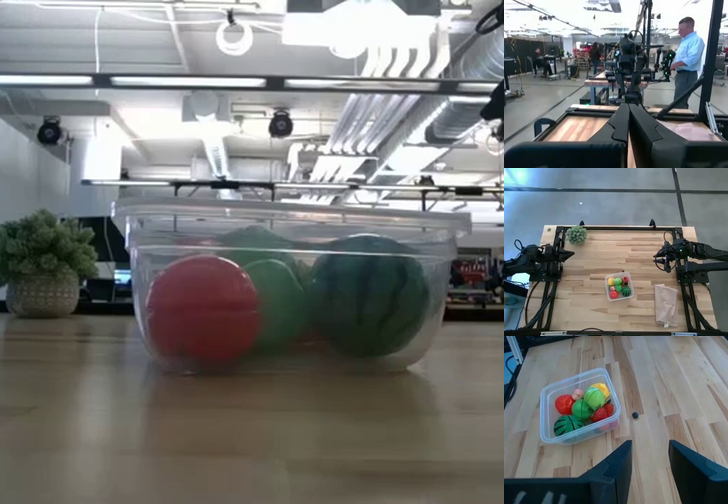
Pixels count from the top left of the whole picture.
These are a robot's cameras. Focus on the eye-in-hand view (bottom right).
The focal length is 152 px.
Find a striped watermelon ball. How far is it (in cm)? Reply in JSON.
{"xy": [566, 424], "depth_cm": 31.6}
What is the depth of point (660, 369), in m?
0.47
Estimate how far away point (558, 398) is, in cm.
38.0
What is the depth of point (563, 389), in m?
0.40
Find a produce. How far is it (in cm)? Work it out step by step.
Location: (583, 406)
Edges: (574, 402), (589, 418)
Span in the image = √((589 − 574)² + (418 − 402)²) = 22 px
Actual span ≈ 5.3 cm
Depth = focal length × actual span / span in the image = 152 × 5.3 / 22 = 36.6 cm
